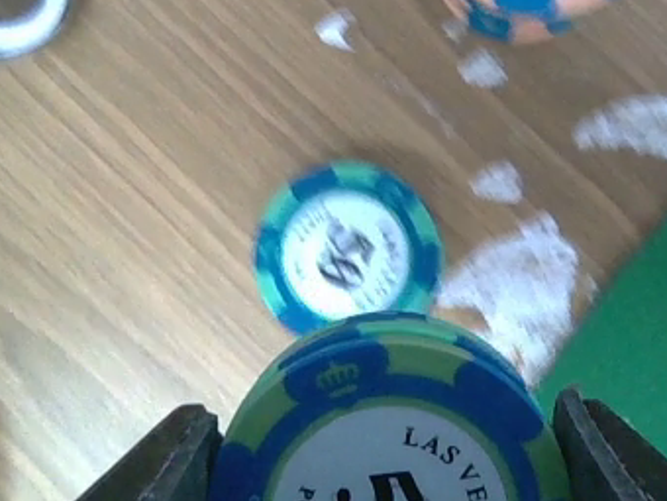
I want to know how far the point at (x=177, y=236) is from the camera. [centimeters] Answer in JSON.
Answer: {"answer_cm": 18.6}
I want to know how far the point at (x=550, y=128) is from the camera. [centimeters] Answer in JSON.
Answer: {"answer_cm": 17.7}
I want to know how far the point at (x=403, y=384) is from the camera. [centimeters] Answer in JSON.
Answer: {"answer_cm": 8.2}
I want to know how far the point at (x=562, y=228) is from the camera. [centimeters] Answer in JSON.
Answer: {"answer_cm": 17.8}
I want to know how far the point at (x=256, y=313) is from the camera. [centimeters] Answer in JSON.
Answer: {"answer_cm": 18.5}
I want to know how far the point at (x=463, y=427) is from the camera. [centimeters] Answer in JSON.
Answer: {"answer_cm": 8.3}
